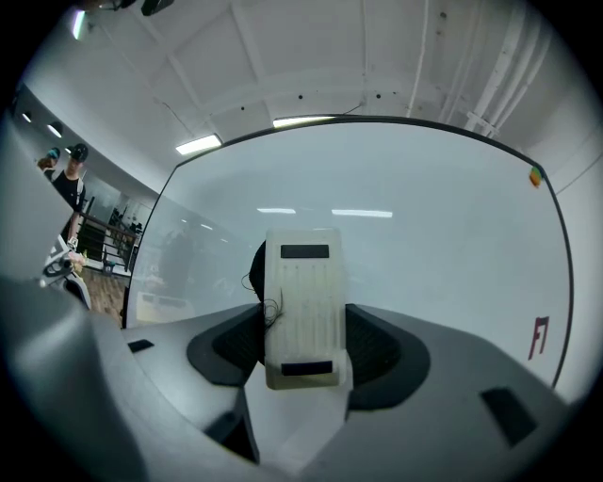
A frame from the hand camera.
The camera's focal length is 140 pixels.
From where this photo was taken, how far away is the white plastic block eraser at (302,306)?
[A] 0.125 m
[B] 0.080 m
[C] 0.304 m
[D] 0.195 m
[B] 0.080 m

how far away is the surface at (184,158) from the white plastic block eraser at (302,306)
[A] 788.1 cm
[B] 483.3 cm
[B] 483.3 cm

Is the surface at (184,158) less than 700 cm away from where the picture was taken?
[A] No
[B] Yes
[B] Yes

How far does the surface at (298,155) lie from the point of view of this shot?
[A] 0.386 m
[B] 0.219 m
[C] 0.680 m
[B] 0.219 m

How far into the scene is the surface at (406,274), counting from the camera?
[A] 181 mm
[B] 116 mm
[B] 116 mm

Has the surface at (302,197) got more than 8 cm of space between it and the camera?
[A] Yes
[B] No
[A] Yes

